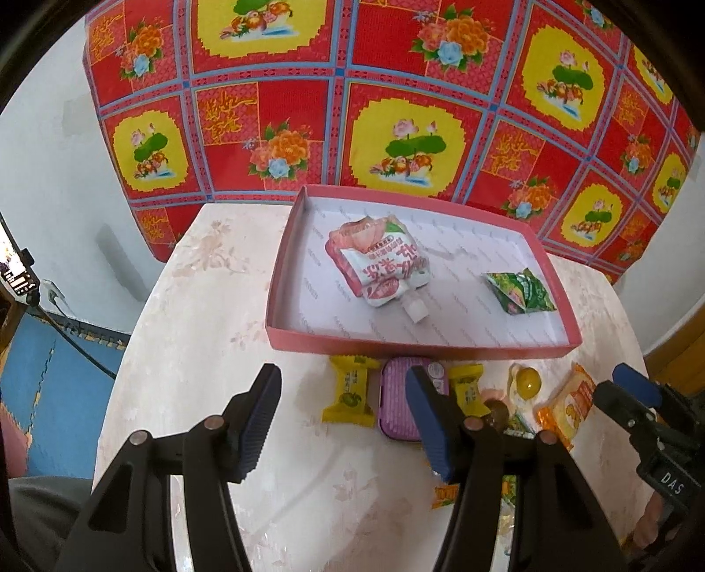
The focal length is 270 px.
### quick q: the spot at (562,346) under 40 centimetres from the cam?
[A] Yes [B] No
[A]

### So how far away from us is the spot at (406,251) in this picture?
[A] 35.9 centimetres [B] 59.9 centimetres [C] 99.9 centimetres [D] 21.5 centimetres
[D]

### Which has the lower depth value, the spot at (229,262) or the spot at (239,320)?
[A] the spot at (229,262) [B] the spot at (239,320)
[B]

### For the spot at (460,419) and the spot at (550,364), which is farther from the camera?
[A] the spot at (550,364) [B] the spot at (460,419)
[A]

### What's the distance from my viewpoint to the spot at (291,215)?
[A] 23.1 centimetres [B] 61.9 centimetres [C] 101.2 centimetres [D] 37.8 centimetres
[A]

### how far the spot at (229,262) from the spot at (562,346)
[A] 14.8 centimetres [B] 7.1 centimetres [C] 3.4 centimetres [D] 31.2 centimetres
[D]

